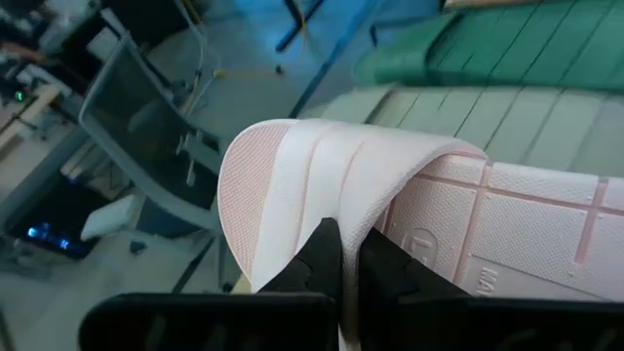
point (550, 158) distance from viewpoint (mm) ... 206
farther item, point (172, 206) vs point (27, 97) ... point (27, 97)
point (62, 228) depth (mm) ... 2568
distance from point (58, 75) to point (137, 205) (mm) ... 2489
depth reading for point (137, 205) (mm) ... 1155
